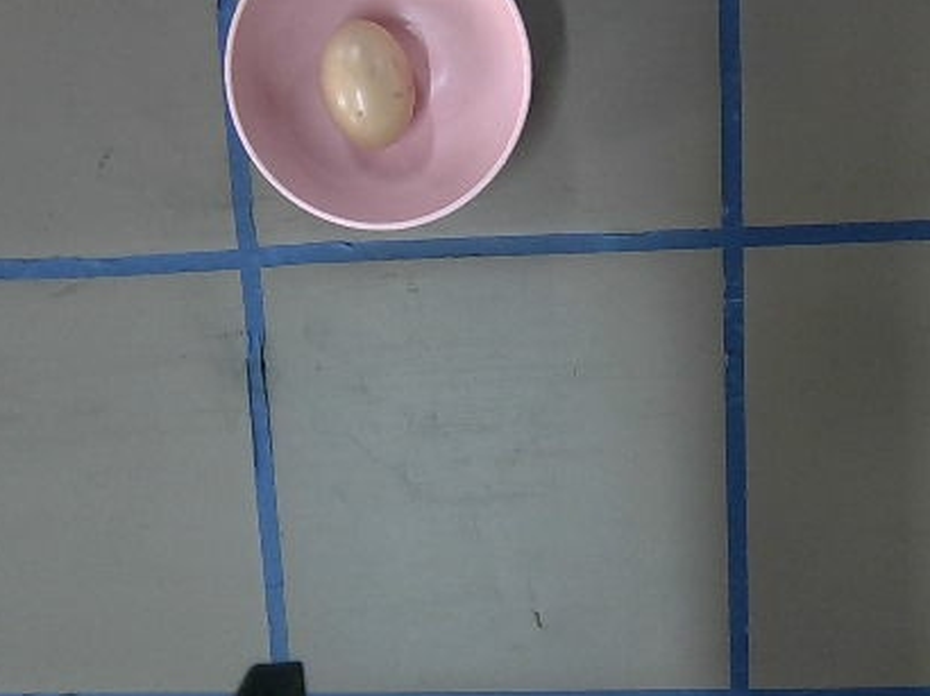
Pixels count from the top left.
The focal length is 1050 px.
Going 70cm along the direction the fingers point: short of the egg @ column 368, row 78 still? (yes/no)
No.
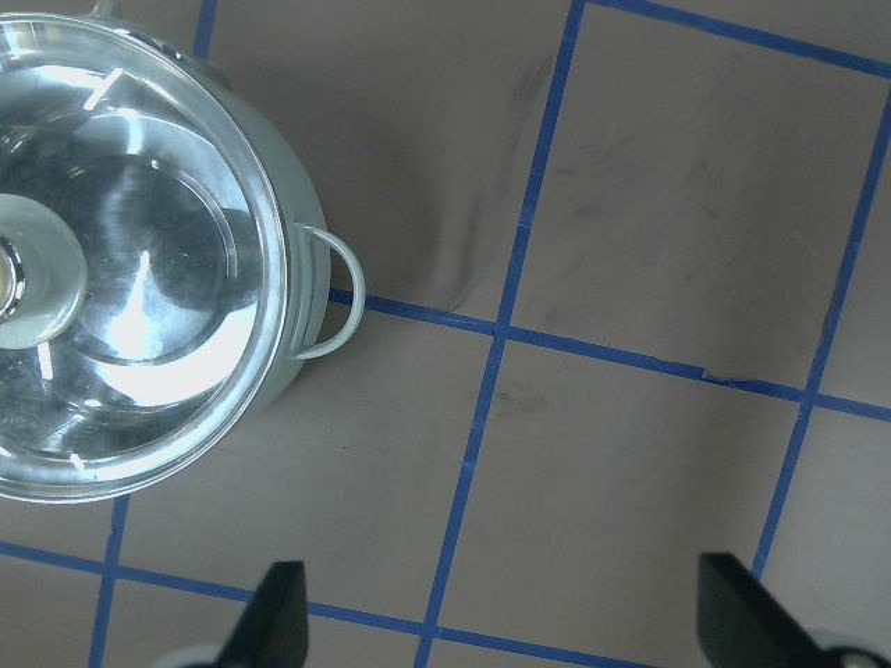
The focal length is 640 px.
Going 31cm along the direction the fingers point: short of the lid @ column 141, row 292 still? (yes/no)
No.
